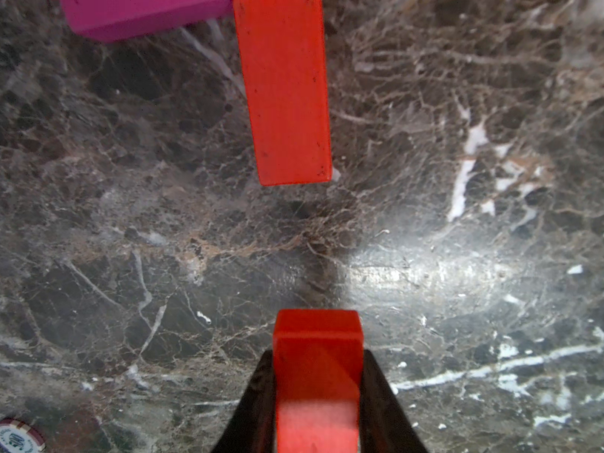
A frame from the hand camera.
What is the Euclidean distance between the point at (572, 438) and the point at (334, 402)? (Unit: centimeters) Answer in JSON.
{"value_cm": 18.2}

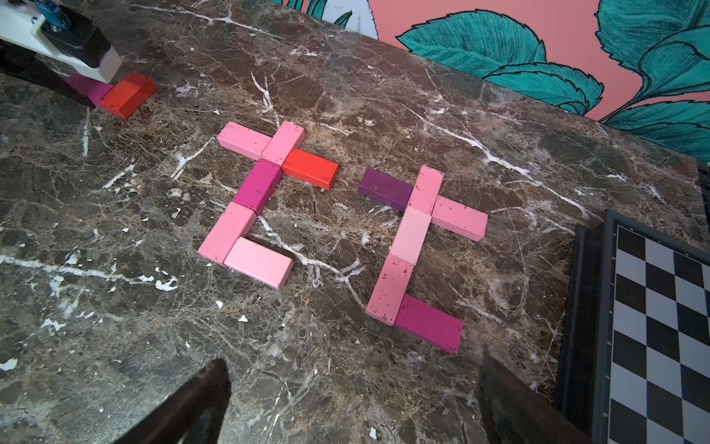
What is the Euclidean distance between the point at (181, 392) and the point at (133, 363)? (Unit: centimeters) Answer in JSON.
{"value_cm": 21.2}

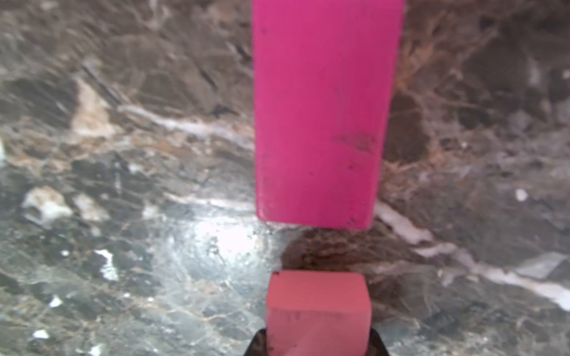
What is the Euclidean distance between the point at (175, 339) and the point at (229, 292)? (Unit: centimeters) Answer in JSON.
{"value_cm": 3.3}

